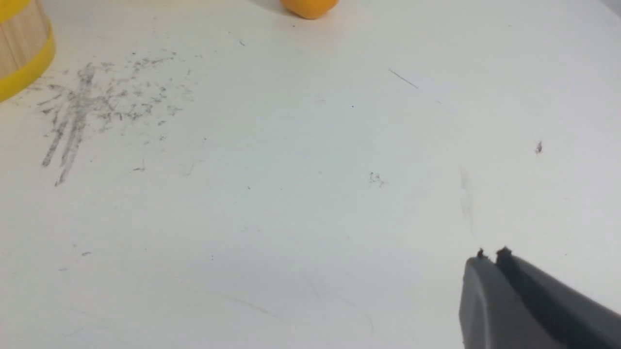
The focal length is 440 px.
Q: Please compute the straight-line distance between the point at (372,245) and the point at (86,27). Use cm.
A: It's about 33.0 centimetres.
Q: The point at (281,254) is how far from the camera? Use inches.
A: The point at (281,254) sits about 9.7 inches away.
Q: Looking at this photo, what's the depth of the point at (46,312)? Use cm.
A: Maybe 20.8 centimetres.
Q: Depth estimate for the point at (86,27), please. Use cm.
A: Maybe 40.0 centimetres.
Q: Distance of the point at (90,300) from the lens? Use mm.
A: About 215 millimetres from the camera.
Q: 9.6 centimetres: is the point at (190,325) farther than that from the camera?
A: Yes
